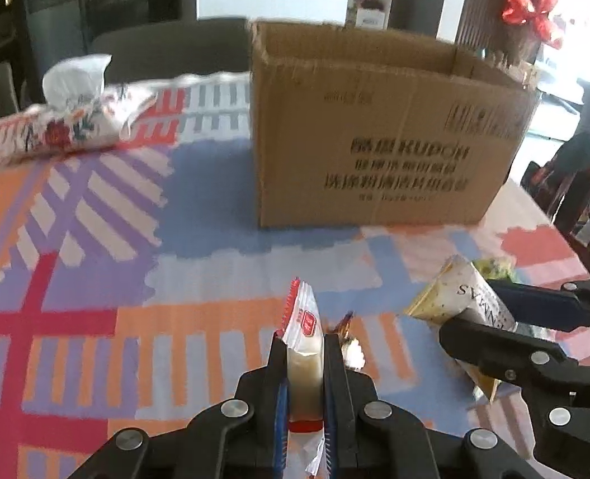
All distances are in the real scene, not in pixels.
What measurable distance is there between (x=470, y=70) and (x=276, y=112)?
0.240m

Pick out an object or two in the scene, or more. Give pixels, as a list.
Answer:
- clear-wrapped snack [303,352]
- gold candy [349,345]

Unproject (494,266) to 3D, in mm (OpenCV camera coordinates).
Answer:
(175, 22, 265)

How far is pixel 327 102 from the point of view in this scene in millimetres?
209

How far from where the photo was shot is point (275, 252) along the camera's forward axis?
0.907 ft

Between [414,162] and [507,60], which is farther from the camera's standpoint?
[507,60]

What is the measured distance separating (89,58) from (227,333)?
0.418 metres

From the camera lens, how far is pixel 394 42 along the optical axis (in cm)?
30.6

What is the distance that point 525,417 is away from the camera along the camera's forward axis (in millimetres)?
180

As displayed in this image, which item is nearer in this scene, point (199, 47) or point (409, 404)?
point (409, 404)

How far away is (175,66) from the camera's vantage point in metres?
0.603

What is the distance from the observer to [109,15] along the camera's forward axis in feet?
3.466

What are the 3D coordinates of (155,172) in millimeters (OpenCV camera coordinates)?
(-152, -73, 349)

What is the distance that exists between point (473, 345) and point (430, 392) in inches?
4.00

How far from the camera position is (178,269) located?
10.19 inches

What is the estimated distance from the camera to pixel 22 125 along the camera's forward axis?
1.195 ft

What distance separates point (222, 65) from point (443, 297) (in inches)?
25.62

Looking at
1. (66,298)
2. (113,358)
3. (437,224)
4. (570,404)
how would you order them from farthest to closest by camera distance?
(437,224) → (66,298) → (113,358) → (570,404)
